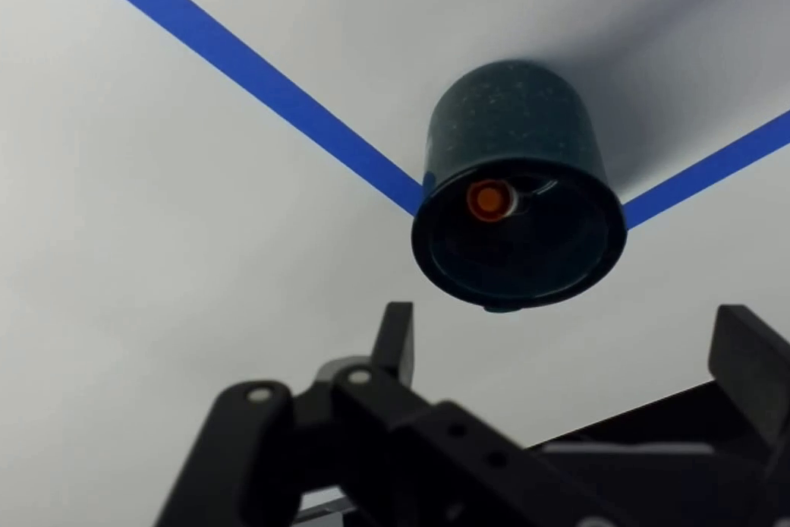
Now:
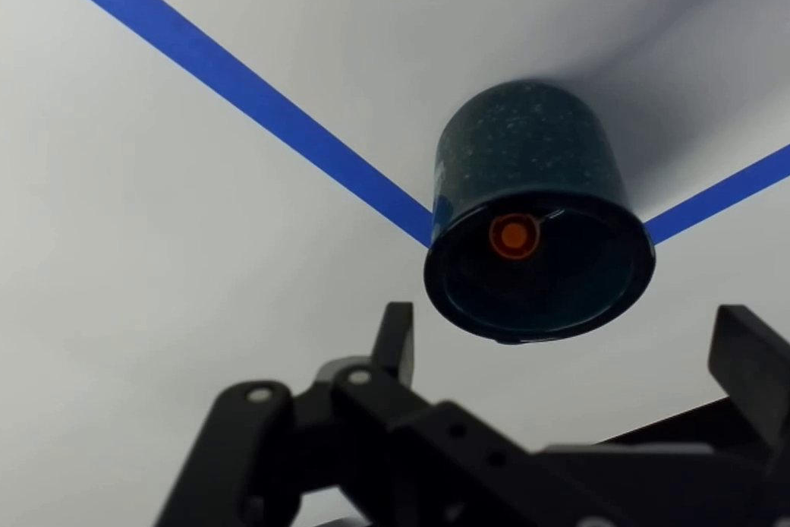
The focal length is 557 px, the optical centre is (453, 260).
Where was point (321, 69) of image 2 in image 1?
[318, 49]
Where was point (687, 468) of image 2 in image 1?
on the gripper
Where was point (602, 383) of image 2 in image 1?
[597, 361]
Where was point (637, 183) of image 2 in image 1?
[623, 161]
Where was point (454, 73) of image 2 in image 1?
[443, 52]
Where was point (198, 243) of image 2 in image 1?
[207, 217]
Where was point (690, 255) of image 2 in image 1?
[678, 233]
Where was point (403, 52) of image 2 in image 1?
[394, 32]
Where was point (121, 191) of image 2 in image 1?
[135, 167]
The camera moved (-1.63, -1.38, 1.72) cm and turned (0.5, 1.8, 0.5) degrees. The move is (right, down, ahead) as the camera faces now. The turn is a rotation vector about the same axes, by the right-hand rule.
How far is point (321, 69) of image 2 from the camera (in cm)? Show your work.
Match in image 1: (318, 49)
Lens distortion: small
Corrected for the turn = (318, 49) rotated by (-0.5, -1.8, -0.5) degrees = (298, 54)
Disparity in x = 298 - 321 = -23 px
Pixels from centre = 298 - 453 = -155 px
Depth = (focal length * move right - pixels from centre * move ahead) / disparity = (557 * (-1.63) - (-155) * 1.72) / (-23) = (-907.91 - (-266.6)) / (-23) = -641.31 / (-23) = 27.9 cm
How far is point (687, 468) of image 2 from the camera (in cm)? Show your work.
Match in image 1: it moves with the camera, so can't triangulate
Depth by eye: about 9.2 cm
